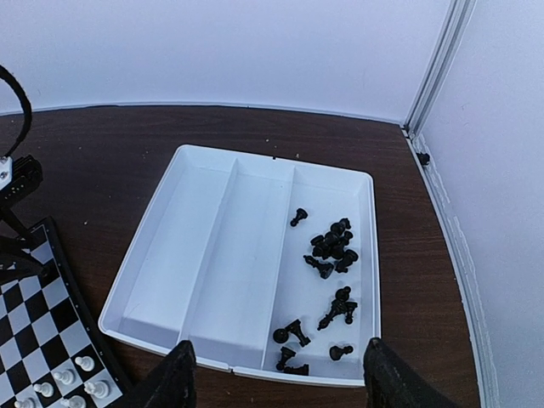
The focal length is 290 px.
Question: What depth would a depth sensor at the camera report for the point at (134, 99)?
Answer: approximately 54 cm

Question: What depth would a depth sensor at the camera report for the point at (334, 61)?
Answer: approximately 48 cm

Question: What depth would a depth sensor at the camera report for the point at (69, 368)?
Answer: approximately 21 cm

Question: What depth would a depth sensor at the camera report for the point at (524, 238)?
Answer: approximately 27 cm

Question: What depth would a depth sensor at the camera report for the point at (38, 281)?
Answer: approximately 26 cm

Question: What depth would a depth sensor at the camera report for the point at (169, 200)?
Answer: approximately 37 cm

